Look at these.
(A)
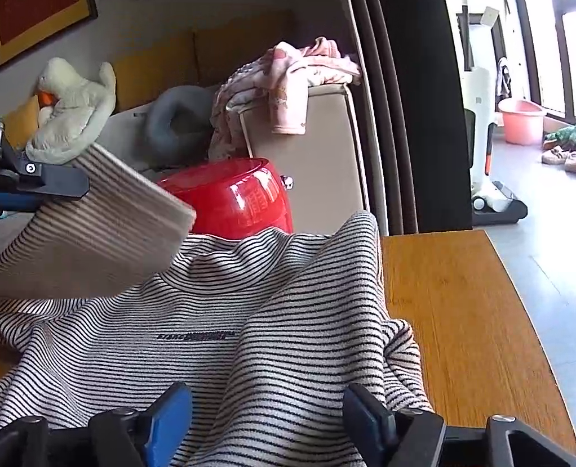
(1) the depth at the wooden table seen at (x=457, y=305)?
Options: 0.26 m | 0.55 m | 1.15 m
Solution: 0.26 m
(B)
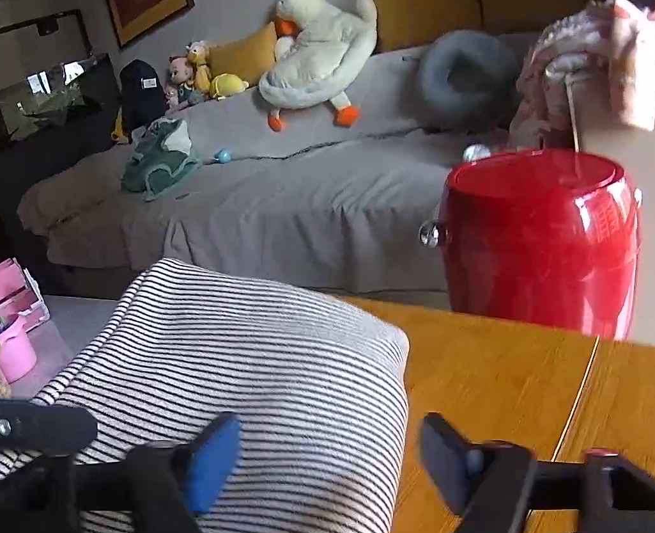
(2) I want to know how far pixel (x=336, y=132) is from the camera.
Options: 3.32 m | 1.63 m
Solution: 1.63 m
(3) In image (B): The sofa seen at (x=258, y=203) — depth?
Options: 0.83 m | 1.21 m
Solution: 1.21 m
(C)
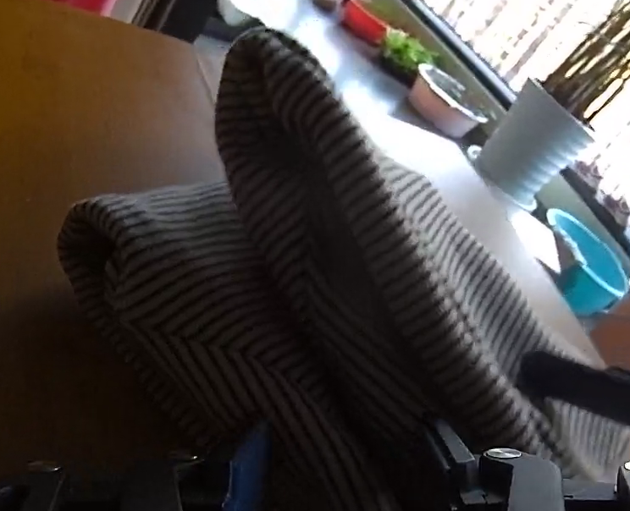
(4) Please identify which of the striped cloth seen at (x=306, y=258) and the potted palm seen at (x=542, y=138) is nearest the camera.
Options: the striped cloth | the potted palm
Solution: the striped cloth
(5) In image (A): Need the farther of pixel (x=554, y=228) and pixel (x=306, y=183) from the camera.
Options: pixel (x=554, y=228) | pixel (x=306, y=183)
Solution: pixel (x=554, y=228)
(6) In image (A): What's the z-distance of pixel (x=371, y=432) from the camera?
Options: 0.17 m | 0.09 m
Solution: 0.09 m
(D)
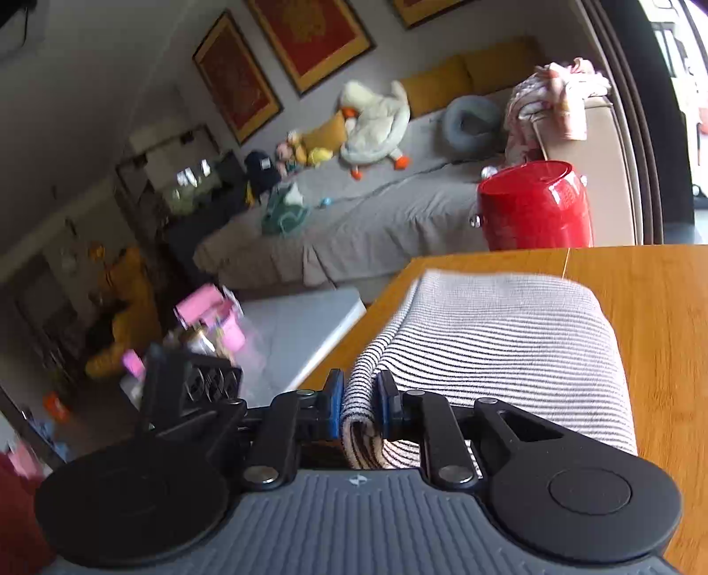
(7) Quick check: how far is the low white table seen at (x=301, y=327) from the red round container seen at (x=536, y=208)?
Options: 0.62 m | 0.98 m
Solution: 0.62 m
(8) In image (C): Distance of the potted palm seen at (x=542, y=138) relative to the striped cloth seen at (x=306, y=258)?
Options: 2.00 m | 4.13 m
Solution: 2.00 m
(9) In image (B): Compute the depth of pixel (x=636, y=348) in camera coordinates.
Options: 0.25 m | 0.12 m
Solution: 0.25 m
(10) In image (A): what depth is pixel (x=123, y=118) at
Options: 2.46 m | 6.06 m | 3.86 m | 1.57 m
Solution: 1.57 m
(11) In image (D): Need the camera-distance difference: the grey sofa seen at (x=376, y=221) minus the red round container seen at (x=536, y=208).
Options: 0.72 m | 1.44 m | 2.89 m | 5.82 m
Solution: 0.72 m
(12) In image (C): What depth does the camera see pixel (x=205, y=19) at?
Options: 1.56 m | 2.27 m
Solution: 1.56 m
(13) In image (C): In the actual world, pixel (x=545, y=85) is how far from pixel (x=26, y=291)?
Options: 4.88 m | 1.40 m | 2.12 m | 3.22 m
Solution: 2.12 m
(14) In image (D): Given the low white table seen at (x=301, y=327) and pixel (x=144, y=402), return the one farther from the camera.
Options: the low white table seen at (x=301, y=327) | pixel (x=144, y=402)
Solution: the low white table seen at (x=301, y=327)
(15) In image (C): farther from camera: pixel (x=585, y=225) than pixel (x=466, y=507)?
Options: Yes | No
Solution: Yes
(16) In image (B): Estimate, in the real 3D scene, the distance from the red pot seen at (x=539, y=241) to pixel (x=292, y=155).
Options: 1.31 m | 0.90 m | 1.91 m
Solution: 1.31 m
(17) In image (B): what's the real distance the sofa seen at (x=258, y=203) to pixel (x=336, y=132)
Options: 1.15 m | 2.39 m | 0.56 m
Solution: 0.56 m
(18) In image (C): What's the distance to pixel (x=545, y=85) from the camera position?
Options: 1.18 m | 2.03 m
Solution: 2.03 m
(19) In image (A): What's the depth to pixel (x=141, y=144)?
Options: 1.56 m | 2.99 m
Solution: 1.56 m
